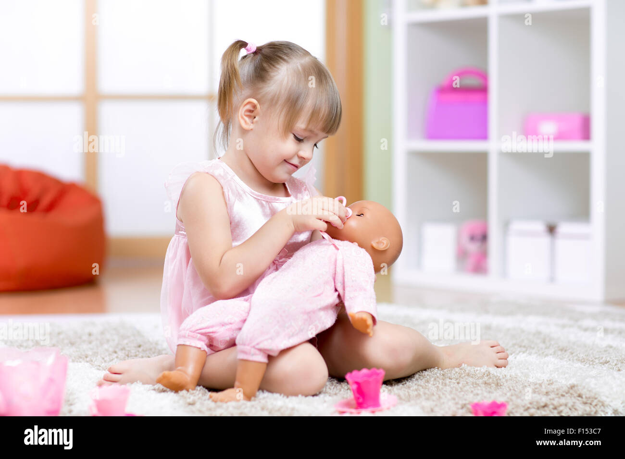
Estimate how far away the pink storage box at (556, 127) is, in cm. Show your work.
Endpoints: (523, 127), (589, 127)
Physical size ≈ 13.0 cm
Size in the image = 589 - 523 = 66 px
Focal length ≈ 1530 px
Distance = focal length × physical size / size in the image = 1530 × 13.0 / 66 = 301.4 cm
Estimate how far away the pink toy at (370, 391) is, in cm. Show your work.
Endpoints: (338, 403), (395, 403)
Physical size ≈ 7.2 cm
Size in the image = 395 - 338 = 57 px
Distance = focal length × physical size / size in the image = 1530 × 7.2 / 57 = 193.3 cm
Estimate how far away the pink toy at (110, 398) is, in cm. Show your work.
Endpoints: (91, 399), (128, 399)
Physical size ≈ 4.4 cm
Size in the image = 128 - 91 = 37 px
Distance = focal length × physical size / size in the image = 1530 × 4.4 / 37 = 181.9 cm
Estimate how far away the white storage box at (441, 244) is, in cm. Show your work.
Endpoints: (438, 223), (438, 273)
Physical size ≈ 10.8 cm
Size in the image = 273 - 223 = 50 px
Distance = focal length × physical size / size in the image = 1530 × 10.8 / 50 = 330.5 cm
